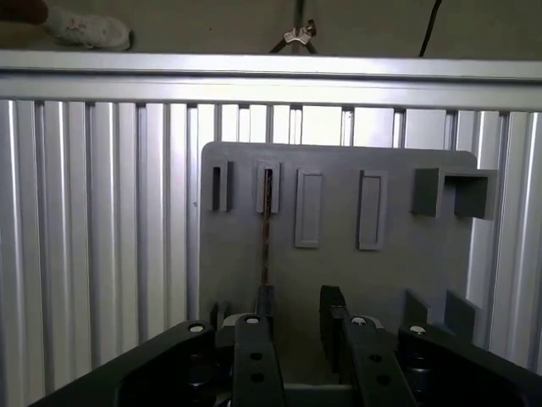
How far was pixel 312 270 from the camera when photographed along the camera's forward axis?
0.841ft

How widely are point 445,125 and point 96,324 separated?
0.318m

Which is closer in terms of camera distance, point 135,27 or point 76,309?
point 76,309

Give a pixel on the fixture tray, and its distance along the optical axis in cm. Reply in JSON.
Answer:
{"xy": [389, 271], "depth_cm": 25.6}

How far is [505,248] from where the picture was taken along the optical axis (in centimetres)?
25.9

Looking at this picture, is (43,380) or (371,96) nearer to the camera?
(371,96)

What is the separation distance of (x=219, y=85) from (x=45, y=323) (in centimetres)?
24.1

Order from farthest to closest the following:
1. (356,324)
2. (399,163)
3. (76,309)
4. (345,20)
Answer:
(345,20) > (76,309) > (399,163) > (356,324)

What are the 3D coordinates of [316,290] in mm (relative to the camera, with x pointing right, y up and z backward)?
(34, -64, -258)

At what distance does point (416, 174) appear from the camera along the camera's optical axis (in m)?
0.246

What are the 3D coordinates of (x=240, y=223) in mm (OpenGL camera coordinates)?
(-23, -12, -253)

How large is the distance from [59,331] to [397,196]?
0.956ft

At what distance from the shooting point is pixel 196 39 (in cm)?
99.5

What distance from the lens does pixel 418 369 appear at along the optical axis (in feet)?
0.347

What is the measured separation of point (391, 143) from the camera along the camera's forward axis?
0.254m

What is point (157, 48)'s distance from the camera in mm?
1002

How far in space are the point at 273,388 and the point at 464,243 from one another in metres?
0.232

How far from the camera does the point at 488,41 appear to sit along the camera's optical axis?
3.170ft
